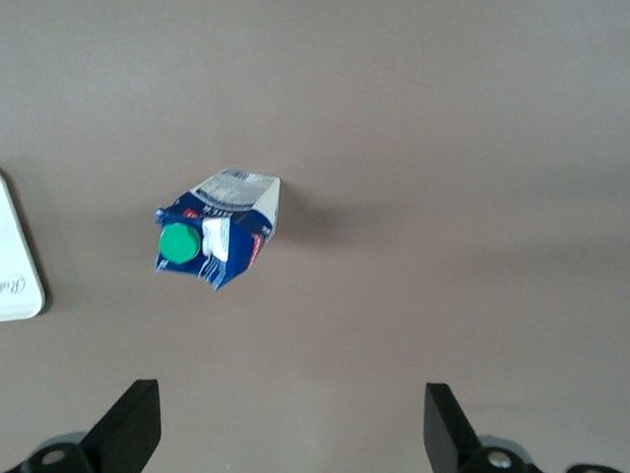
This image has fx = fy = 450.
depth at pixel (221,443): 26.7 in
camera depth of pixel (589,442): 23.4 in
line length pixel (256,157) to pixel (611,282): 17.8 in
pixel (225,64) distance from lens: 20.3 in
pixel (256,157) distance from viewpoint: 21.4 in
